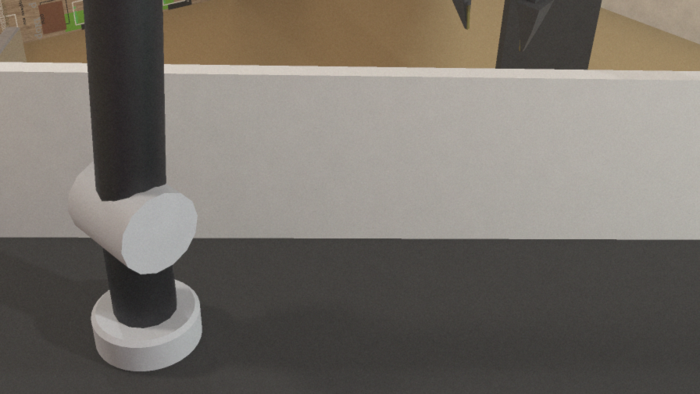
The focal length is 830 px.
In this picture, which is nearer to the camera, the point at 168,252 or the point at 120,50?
the point at 120,50

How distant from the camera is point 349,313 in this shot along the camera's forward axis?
0.775 m

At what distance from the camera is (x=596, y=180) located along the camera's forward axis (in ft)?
2.767

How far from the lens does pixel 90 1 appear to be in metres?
0.560

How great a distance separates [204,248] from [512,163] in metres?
0.322

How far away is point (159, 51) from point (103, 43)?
40 millimetres

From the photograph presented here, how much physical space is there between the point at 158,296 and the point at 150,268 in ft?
0.147

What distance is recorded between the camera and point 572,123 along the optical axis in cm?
80.5

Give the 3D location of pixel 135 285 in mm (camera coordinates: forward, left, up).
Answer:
(674, 173, -72)

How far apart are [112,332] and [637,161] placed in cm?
52.6

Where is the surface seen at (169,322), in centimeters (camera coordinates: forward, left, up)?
(70.7, 15.3, -10.6)

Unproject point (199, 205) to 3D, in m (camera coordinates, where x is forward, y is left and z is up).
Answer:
(0.844, 0.152, -0.009)

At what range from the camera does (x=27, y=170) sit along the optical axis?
32.01 inches

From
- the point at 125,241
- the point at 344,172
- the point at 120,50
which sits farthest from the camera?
the point at 344,172

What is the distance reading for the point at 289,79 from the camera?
2.523 feet

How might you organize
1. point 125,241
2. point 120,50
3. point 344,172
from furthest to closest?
point 344,172
point 125,241
point 120,50

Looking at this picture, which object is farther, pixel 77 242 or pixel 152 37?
pixel 77 242

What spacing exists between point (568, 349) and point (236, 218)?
0.349 m

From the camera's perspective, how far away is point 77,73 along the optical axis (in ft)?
2.487

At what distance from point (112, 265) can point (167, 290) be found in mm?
52

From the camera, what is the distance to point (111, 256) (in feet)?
2.178

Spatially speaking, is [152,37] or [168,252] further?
[168,252]

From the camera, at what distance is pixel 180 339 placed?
27.62 inches
